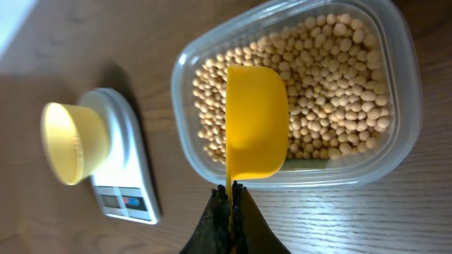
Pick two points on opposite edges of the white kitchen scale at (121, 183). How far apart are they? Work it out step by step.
True size: about 21.8 cm
Edges: (99, 88), (131, 220)
Size in the image = sqrt((131 - 99)^2 + (220 - 88)^2) = 136 px
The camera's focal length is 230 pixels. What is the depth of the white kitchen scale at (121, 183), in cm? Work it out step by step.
Depth = focal length * true size / size in the image = 230 * 21.8 / 136 = 36.9 cm
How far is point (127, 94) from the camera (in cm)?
35.8
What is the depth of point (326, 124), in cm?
15.6
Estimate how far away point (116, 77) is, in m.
0.37
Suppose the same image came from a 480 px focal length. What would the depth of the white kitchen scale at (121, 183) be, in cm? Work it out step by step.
Depth = focal length * true size / size in the image = 480 * 21.8 / 136 = 76.9 cm
